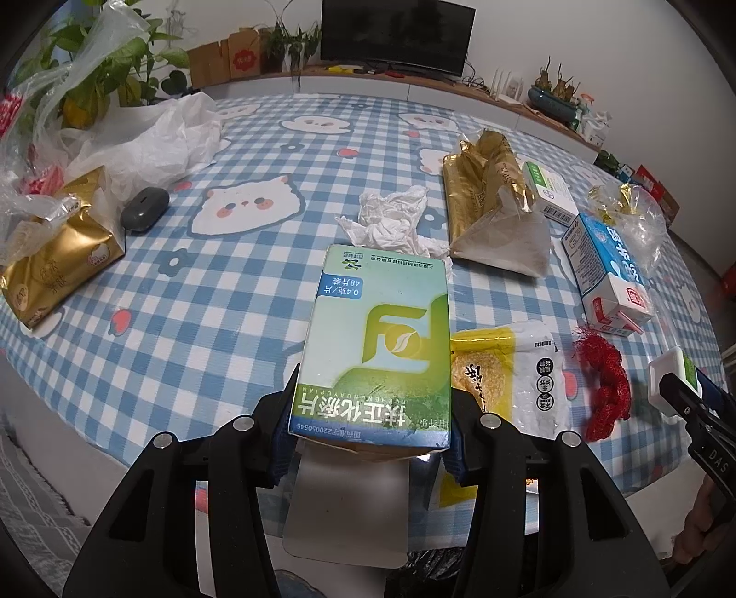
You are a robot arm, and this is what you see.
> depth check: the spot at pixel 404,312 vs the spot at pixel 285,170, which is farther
The spot at pixel 285,170.
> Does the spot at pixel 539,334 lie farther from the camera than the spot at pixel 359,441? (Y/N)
Y.
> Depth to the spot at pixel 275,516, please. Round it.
11 cm.
